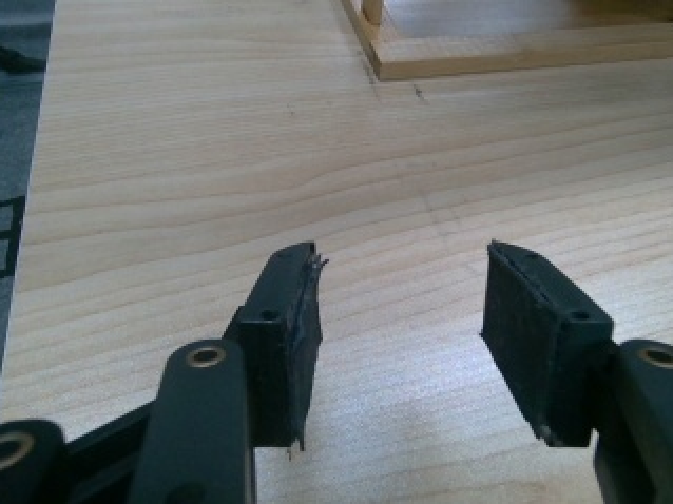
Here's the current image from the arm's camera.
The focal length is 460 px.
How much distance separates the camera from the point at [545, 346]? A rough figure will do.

roughly 7 centimeters

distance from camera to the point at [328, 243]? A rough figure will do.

roughly 17 centimeters

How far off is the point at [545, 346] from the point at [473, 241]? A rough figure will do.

roughly 10 centimeters

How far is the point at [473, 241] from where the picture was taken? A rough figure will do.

roughly 17 centimeters

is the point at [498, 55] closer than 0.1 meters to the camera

nope

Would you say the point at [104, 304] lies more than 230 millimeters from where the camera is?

nope

